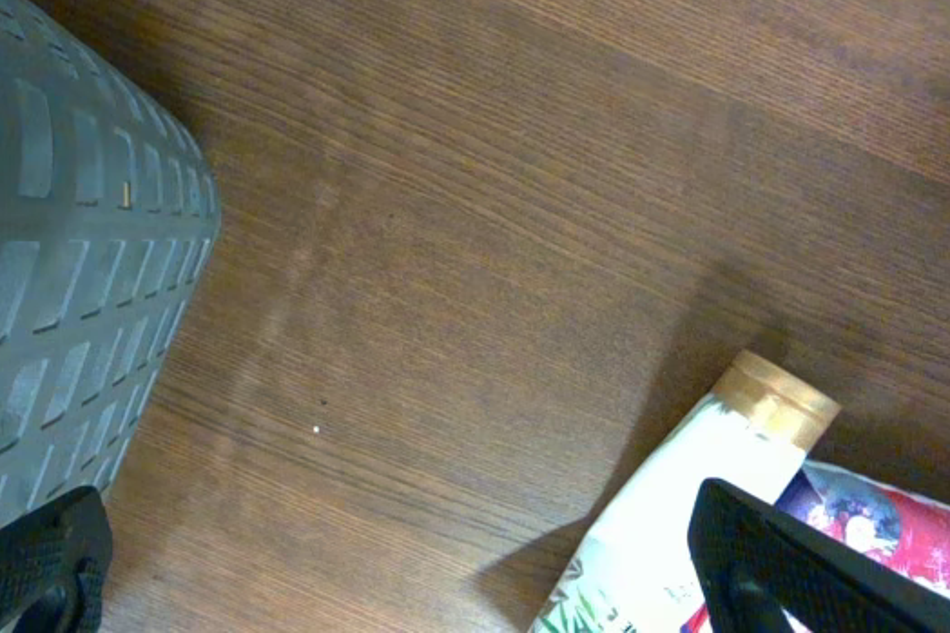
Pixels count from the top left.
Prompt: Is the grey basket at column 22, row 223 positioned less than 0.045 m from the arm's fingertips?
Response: No.

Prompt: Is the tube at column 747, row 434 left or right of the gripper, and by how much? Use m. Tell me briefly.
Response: Should be 0.157 m right.

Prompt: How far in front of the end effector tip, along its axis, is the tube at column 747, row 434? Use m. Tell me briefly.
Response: 0.144 m along the approach axis.

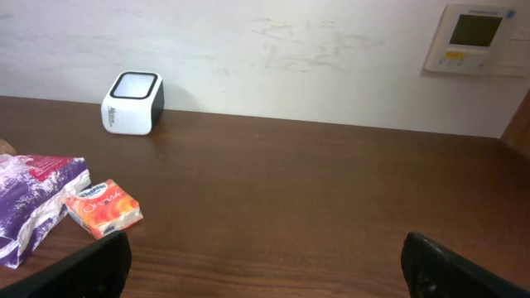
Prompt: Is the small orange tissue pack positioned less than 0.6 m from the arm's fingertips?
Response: Yes.

